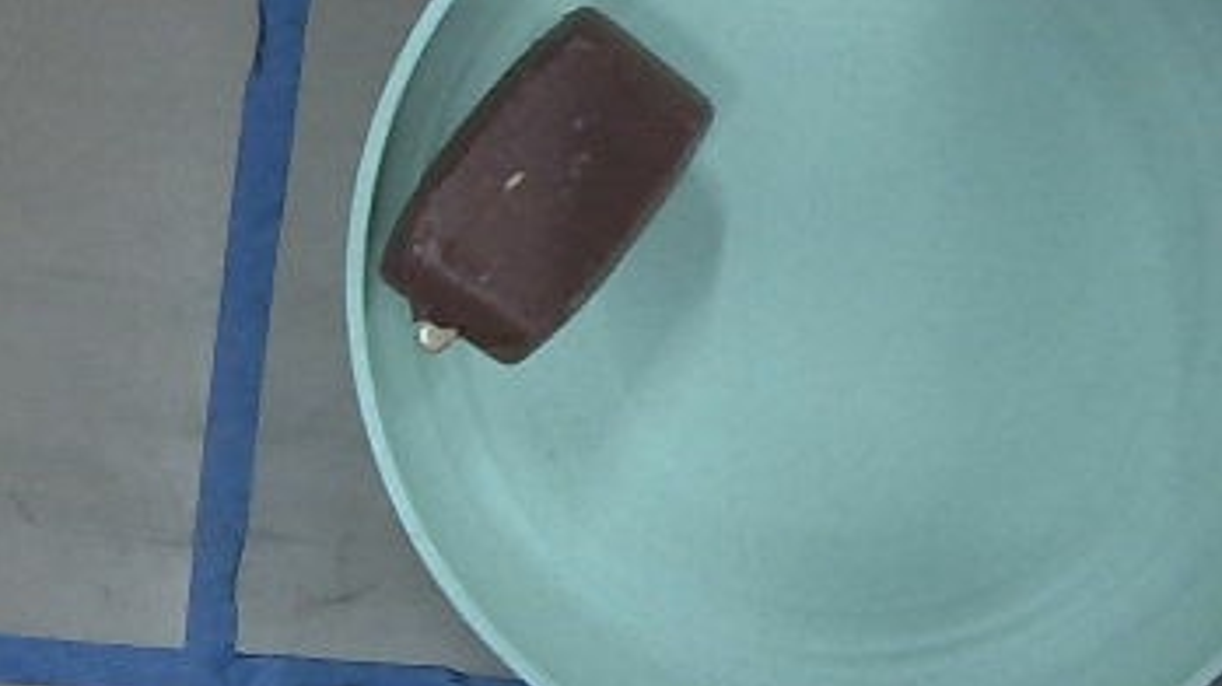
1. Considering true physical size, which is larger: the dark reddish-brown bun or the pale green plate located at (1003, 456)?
the pale green plate
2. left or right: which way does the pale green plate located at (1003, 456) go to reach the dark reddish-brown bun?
left
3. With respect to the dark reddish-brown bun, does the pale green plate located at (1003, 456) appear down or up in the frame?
down
